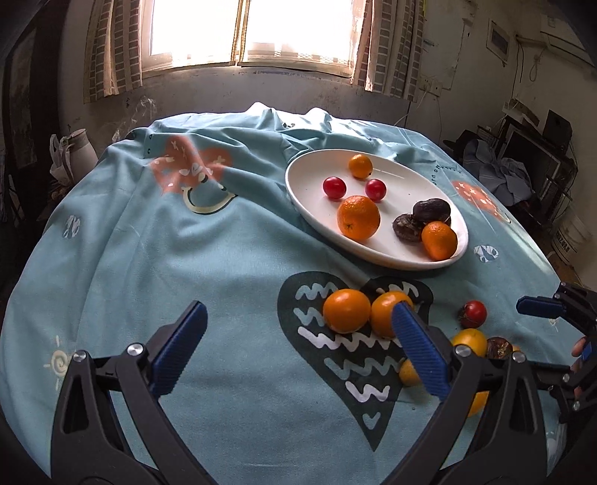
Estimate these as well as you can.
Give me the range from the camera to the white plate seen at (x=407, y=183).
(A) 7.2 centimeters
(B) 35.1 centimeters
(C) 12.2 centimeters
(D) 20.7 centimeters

B

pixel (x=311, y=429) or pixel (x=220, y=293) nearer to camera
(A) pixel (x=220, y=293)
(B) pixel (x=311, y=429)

B

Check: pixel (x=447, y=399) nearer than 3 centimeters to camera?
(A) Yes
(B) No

B

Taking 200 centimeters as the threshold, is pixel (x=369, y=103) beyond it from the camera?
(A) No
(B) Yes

A

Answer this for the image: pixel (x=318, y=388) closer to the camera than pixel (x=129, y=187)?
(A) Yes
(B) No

A

